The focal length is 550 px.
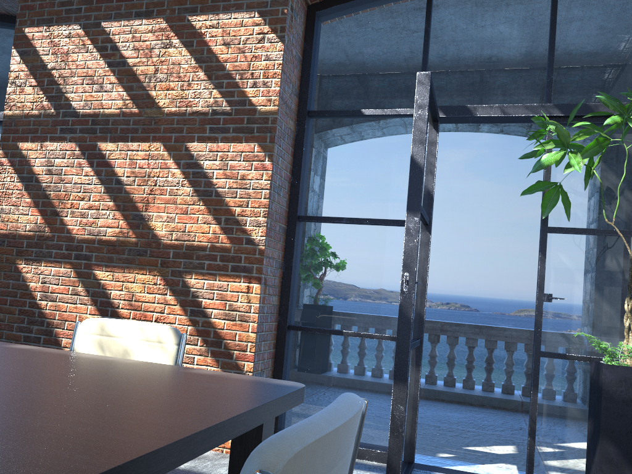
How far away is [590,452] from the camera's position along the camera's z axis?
3.04m

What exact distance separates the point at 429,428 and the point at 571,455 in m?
1.63

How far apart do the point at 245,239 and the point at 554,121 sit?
7.10 ft

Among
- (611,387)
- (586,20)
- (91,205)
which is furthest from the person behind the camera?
(91,205)

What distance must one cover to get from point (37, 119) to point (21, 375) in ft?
11.7

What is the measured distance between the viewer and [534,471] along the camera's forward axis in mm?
3579

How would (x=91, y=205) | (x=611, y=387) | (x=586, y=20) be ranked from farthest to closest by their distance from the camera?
(x=91, y=205) > (x=586, y=20) > (x=611, y=387)

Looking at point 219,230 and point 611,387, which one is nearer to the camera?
point 611,387

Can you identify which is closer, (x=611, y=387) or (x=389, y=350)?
(x=611, y=387)

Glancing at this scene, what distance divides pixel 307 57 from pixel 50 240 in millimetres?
2448

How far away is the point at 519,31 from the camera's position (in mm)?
3875

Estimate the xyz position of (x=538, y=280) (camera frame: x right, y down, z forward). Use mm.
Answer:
(1484, 145, 3648)

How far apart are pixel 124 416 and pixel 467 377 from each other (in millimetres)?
6385

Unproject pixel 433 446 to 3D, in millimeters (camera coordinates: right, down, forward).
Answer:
(940, 1501, 4374)

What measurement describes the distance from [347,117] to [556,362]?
2291 millimetres

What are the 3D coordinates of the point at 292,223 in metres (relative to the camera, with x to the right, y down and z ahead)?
(-0.17, -0.27, 4.13)

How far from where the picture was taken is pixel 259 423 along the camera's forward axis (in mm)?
1377

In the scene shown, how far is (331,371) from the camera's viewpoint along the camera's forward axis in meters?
4.02

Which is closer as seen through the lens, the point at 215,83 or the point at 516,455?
the point at 215,83

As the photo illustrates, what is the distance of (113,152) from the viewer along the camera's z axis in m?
4.18

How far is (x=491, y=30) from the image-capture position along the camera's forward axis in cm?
393

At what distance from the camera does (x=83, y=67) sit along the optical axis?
4334mm

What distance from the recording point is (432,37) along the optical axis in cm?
405
